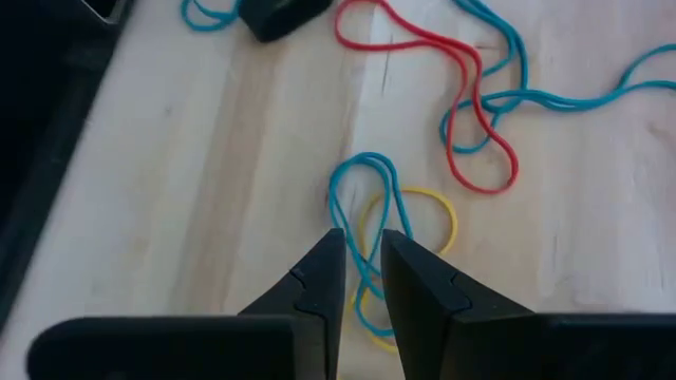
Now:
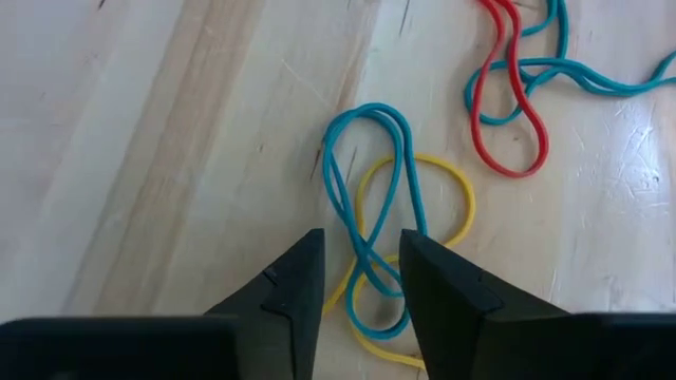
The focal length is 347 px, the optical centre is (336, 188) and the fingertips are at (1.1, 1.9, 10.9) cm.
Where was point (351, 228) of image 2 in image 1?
[354, 251]
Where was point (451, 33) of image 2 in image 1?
[424, 84]
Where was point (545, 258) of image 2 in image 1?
[527, 260]
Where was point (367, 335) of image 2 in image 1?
[375, 334]
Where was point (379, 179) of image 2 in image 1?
[375, 212]
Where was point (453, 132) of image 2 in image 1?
[433, 165]
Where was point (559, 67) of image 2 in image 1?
[521, 96]
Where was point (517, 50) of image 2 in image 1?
[479, 90]
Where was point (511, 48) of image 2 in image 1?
[475, 88]
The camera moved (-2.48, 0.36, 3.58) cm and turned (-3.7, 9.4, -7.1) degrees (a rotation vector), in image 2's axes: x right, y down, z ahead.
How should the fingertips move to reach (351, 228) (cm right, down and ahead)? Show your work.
Same point in image 1: (354, 251)
Lens distortion: small
With the camera's turn undone = (354, 251) rotated by (3.7, -9.4, 7.1) degrees = (291, 227)
Disparity in x = 291 − 351 = -60 px
Pixels from centre = 291 − 336 = -45 px
Depth = (focal length × move right − pixels from centre × move ahead) ÷ disparity = (347 × (-2.48) − (-45) × 3.58) ÷ (-60) = (-860.56 − (-161.1)) ÷ (-60) = -699.46 ÷ (-60) = 11.7 cm
Right of the camera = (x − centre x) × depth ÷ focal length = (351 − 336) × 11.7 ÷ 347 = 0.5 cm
Down from the camera = (y − centre y) × depth ÷ focal length = (228 − 188) × 11.7 ÷ 347 = 1.3 cm
Offset = (right, down, depth) − fingertips = (0.5, 1.3, 11.7) − (1.1, 1.9, 10.9) = (-0.6, -0.6, 0.8) cm
Between the fingers? maybe
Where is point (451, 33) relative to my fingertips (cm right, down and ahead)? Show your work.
Same point in image 1: (424, 84)
Lens distortion: small
With the camera's turn undone = (424, 84) rotated by (3.7, -9.4, 7.1) degrees = (380, 71)
Disparity in x = 380 − 451 = -71 px
Pixels from centre = 380 − 336 = 44 px
Depth = (focal length × move right − pixels from centre × move ahead) ÷ disparity = (347 × (-2.48) − 44 × 3.58) ÷ (-71) = (-860.56 − 157.52) ÷ (-71) = -1018.08 ÷ (-71) = 14.3 cm
Right of the camera = (x − centre x) × depth ÷ focal length = (451 − 336) × 14.3 ÷ 347 = 4.7 cm
Down from the camera = (y − centre y) × depth ÷ focal length = (33 − 188) × 14.3 ÷ 347 = -6.4 cm
Offset = (right, down, depth) − fingertips = (4.7, -6.4, 14.3) − (1.1, 1.9, 10.9) = (3.6, -8.3, 3.4) cm
Between the fingers? no
